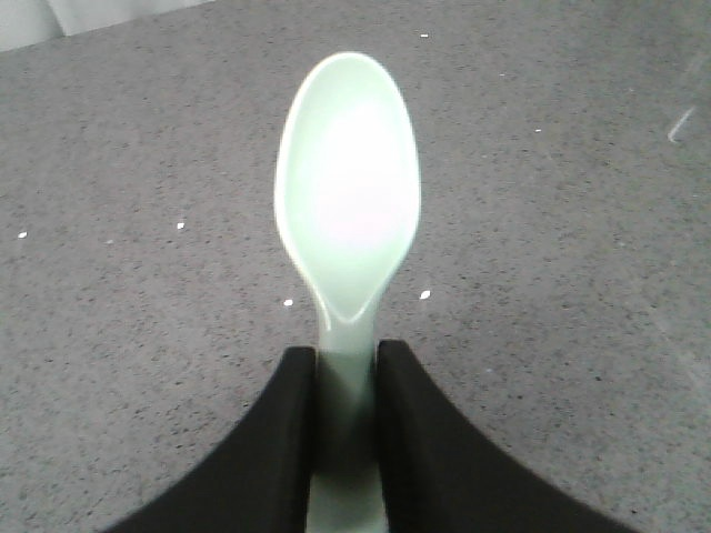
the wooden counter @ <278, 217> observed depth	wooden counter not visible
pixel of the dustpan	can't see any dustpan
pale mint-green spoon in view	yes
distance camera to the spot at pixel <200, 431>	15 inches
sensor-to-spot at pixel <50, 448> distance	15 inches
